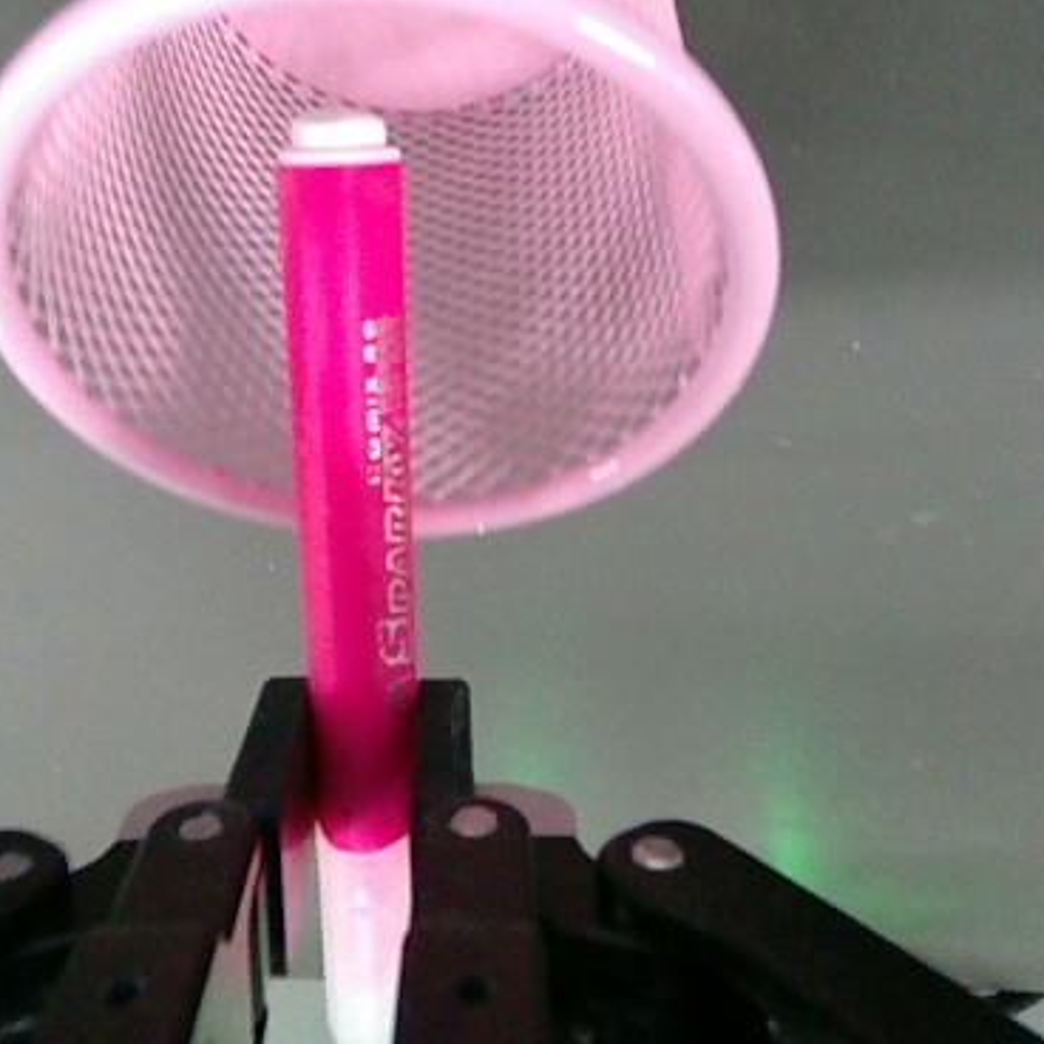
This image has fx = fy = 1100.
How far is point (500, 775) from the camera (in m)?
0.477
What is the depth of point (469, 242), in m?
0.187
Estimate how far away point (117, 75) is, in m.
0.148
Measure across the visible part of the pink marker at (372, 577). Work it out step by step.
True size ≈ 1.3 cm
Endpoints: (303, 580), (413, 576)
Size in the image = √((413 - 303)² + (580 - 576)²) = 110 px
